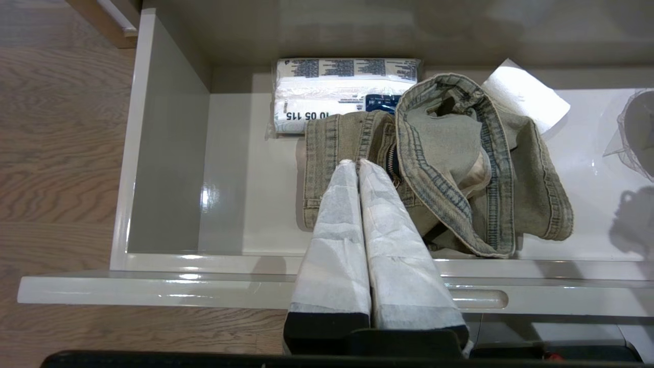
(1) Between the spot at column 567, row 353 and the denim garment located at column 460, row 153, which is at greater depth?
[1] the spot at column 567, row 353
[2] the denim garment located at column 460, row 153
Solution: 1
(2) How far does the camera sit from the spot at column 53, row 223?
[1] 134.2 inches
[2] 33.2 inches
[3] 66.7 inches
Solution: 2
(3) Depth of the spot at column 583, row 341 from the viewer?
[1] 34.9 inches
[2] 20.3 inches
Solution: 2
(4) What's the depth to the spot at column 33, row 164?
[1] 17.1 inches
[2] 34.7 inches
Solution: 2
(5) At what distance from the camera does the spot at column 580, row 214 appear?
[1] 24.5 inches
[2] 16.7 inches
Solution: 2
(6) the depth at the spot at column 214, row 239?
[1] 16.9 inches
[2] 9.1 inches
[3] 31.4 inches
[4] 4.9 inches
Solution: 1
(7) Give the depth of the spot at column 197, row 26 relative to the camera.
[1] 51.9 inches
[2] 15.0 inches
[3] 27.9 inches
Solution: 2
